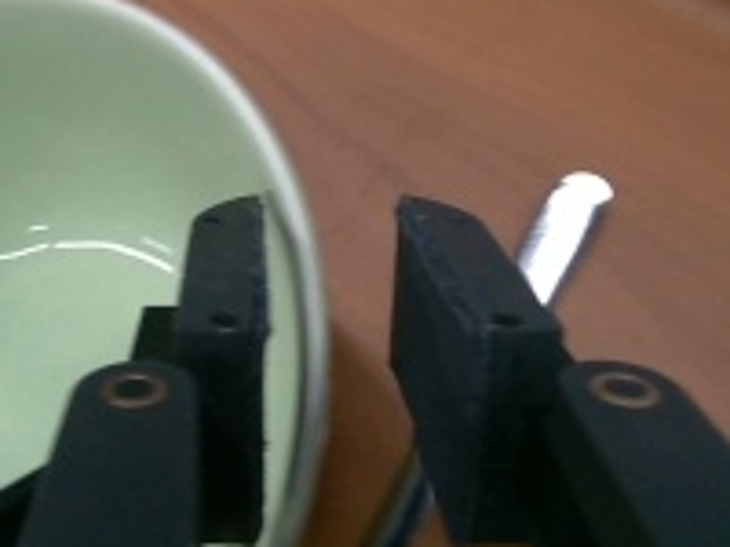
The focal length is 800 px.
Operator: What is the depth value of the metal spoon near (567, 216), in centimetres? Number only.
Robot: 15.7
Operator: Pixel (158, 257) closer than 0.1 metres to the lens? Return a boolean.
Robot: False
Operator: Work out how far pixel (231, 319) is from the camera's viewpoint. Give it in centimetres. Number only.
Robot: 7.6
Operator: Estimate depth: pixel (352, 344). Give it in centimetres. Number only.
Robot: 15.4
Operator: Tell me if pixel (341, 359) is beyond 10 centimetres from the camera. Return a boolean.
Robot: True
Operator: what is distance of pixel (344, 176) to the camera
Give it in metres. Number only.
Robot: 0.167
